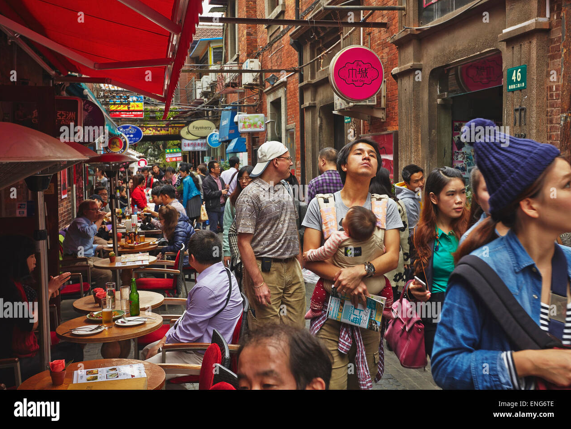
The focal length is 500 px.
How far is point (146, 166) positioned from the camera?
27820 millimetres

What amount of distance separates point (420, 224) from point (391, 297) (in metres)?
0.62

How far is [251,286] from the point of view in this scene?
4167 mm

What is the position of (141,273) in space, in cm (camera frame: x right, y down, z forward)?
(-226, 93, 791)

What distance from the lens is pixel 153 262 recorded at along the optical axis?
7.50 m

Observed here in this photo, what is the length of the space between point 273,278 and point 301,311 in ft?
1.41

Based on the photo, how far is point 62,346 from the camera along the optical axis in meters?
4.94

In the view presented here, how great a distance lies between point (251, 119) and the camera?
61.8 feet

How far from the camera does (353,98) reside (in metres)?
9.70

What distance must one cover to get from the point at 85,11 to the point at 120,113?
933 inches

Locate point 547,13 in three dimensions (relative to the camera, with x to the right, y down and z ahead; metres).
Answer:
(3.11, -2.38, 5.97)

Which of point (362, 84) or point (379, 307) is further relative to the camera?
point (362, 84)

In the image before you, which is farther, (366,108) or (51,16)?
(366,108)

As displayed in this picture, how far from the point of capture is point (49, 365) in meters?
3.72

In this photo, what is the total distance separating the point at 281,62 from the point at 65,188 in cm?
938

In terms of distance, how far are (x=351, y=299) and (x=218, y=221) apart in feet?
32.7

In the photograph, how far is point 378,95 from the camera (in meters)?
10.1

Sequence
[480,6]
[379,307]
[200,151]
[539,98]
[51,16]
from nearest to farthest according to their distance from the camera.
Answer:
[379,307]
[51,16]
[539,98]
[480,6]
[200,151]

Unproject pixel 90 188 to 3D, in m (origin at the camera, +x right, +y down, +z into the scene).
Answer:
(-7.69, -1.04, 19.77)

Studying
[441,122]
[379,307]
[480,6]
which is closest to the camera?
[379,307]

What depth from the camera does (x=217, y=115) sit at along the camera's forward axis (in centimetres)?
3439

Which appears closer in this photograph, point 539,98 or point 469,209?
point 469,209

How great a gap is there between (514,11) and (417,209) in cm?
290
